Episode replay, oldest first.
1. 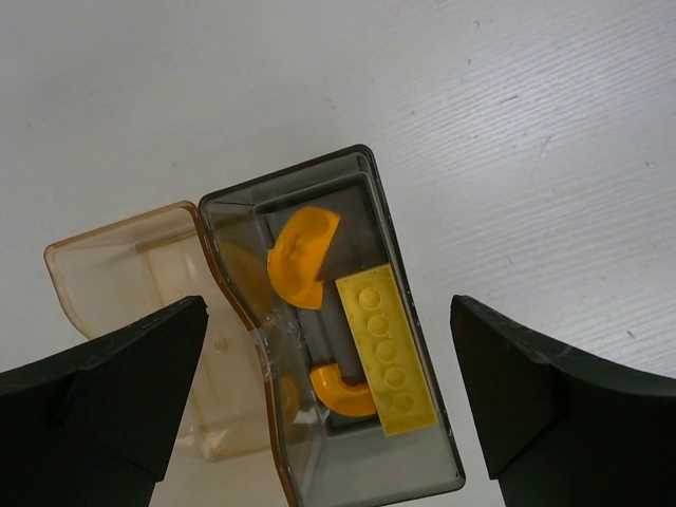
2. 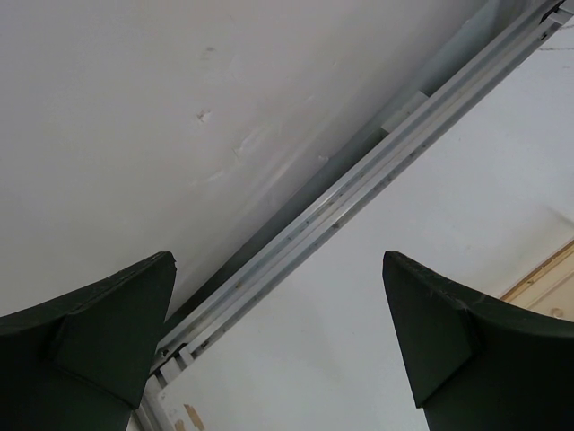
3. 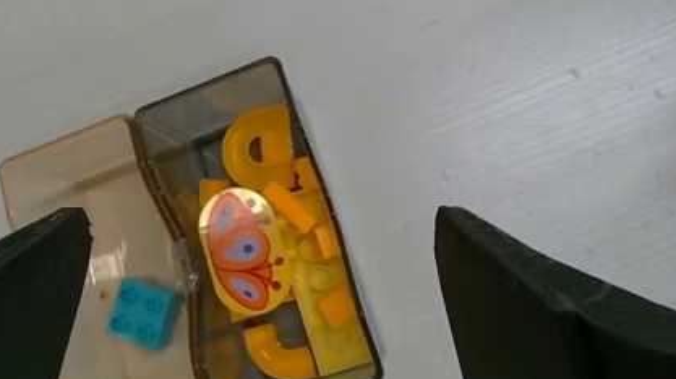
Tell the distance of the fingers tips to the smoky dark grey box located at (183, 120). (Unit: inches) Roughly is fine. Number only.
8
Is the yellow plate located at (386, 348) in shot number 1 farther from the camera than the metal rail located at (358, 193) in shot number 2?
no
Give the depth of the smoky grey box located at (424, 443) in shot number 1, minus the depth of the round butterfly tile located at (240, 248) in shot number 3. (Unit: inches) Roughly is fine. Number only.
-4
